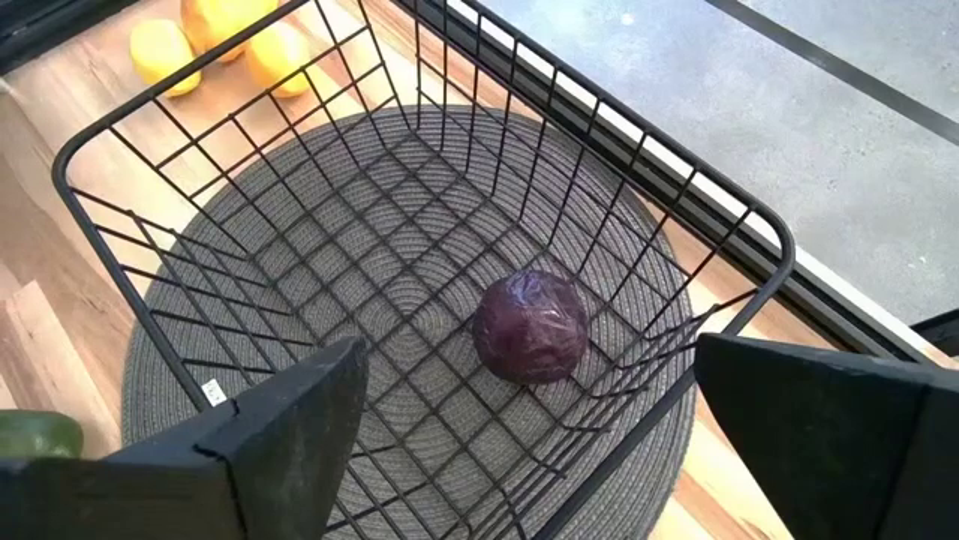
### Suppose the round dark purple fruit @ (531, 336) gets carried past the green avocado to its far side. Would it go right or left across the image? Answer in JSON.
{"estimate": "left"}

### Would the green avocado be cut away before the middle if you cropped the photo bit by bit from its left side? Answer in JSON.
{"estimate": "yes"}

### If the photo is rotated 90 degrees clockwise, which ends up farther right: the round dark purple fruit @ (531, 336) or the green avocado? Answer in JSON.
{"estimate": "the round dark purple fruit"}

